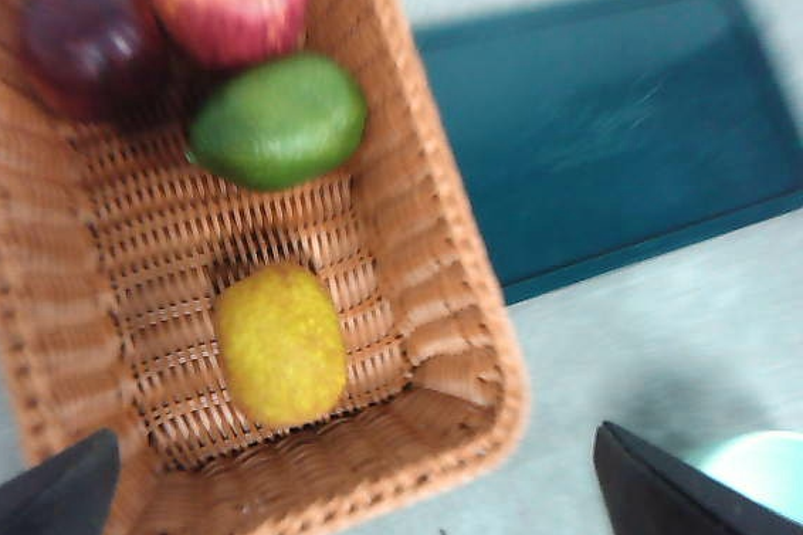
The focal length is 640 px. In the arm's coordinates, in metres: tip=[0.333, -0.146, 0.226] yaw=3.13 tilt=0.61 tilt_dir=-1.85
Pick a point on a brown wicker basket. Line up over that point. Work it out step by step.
Brown wicker basket: at (441, 217)
Where the gripper would land: (290, 441)
Error right in the picture ~ 0.061 m
Error up in the picture ~ 0.097 m
Picture right, in the arm's axes = (cos(yaw), sin(yaw)) = (cos(3.13), sin(3.13)) = (-1.000, 0.012)
Picture up, in the arm's axes = (-sin(yaw), cos(yaw)) = (-0.012, -1.000)
Move = error right * picture right + error up * picture up = 0.061 * (-1.000, 0.012) + 0.097 * (-0.012, -1.000) = (-0.062, -0.096) m
Goal = tip + move = (0.333, -0.146) + (-0.062, -0.096) = (0.271, -0.242) m
Distance to move = sqrt((-0.062)**2 + (-0.096)**2) = 0.114 m
Lined up before the move (within 0.02 m)? 0.114 >= 0.02, so no
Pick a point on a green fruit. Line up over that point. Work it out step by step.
Green fruit: at (278, 119)
Where the gripper would land: (290, 441)
Error right in the picture ~ -0.012 m
Error up in the picture ~ 0.135 m
Picture right, in the arm's axes = (cos(yaw), sin(yaw)) = (cos(3.13), sin(3.13)) = (-1.000, 0.012)
Picture up, in the arm's axes = (-sin(yaw), cos(yaw)) = (-0.012, -1.000)
Move = error right * picture right + error up * picture up = -0.012 * (-1.000, 0.012) + 0.135 * (-0.012, -1.000) = (0.010, -0.135) m
Goal = tip + move = (0.333, -0.146) + (0.010, -0.135) = (0.343, -0.281) m
Distance to move = sqrt(0.010**2 + (-0.135)**2) = 0.135 m
Lined up before the move (within 0.02 m)? 0.135 >= 0.02, so no
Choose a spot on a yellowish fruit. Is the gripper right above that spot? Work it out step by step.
Yellowish fruit: at (278, 342)
Where the gripper would land: (290, 441)
Error right in the picture ~ -0.008 m
Error up in the picture ~ 0.040 m
Picture right, in the arm's axes = (cos(yaw), sin(yaw)) = (cos(3.13), sin(3.13)) = (-1.000, 0.012)
Picture up, in the arm's axes = (-sin(yaw), cos(yaw)) = (-0.012, -1.000)
Move = error right * picture right + error up * picture up = -0.008 * (-1.000, 0.012) + 0.040 * (-0.012, -1.000) = (0.008, -0.040) m
Goal = tip + move = (0.333, -0.146) + (0.008, -0.040) = (0.341, -0.186) m
Distance to move = sqrt(0.008**2 + (-0.040)**2) = 0.041 m
Lined up (within 0.02 m)? 0.041 >= 0.02, so no
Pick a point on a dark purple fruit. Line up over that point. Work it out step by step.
Dark purple fruit: at (91, 36)
Where the gripper would land: (290, 441)
Error right in the picture ~ -0.088 m
Error up in the picture ~ 0.160 m
Picture right, in the arm's axes = (cos(yaw), sin(yaw)) = (cos(3.13), sin(3.13)) = (-1.000, 0.012)
Picture up, in the arm's axes = (-sin(yaw), cos(yaw)) = (-0.012, -1.000)
Move = error right * picture right + error up * picture up = -0.088 * (-1.000, 0.012) + 0.160 * (-0.012, -1.000) = (0.086, -0.161) m
Goal = tip + move = (0.333, -0.146) + (0.086, -0.161) = (0.419, -0.307) m
Distance to move = sqrt(0.086**2 + (-0.161)**2) = 0.183 m
Lined up before the move (within 0.02 m)? 0.183 >= 0.02, so no
